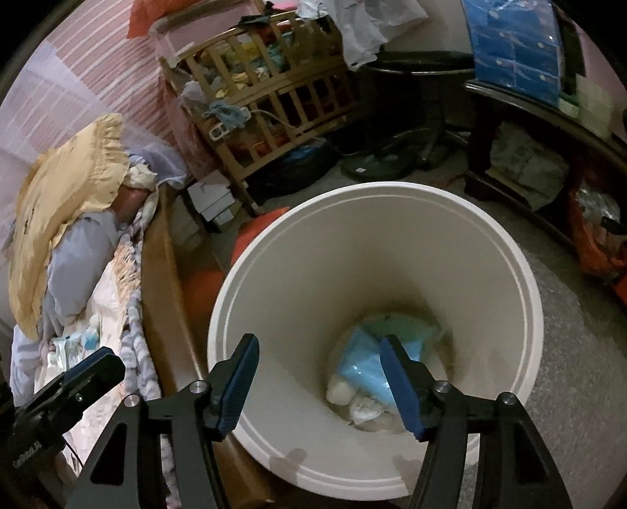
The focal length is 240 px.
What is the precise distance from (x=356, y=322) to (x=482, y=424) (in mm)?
316

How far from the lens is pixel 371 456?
0.498 feet

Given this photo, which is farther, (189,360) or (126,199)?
(126,199)

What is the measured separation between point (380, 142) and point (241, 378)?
47.13 inches

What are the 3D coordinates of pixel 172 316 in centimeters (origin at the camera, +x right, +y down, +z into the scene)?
(-15.5, 4.2, 22.8)

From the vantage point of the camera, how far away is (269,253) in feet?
0.797

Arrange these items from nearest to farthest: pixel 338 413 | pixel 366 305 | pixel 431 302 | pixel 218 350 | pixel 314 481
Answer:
pixel 314 481 < pixel 218 350 < pixel 338 413 < pixel 431 302 < pixel 366 305

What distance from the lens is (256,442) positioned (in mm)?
130

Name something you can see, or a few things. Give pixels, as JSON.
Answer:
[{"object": "cream waste bin", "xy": [525, 274]}]

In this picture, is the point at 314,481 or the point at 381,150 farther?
the point at 381,150

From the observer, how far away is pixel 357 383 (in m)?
0.279

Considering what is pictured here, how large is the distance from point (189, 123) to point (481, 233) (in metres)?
1.478

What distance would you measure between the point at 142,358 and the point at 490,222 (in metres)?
0.337

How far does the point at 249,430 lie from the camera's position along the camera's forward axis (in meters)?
0.138

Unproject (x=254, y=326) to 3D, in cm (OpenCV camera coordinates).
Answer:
(-6.1, 4.9, 23.4)

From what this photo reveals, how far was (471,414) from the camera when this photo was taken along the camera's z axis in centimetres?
5.9

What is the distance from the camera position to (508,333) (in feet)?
0.465

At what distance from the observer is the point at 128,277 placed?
0.295m
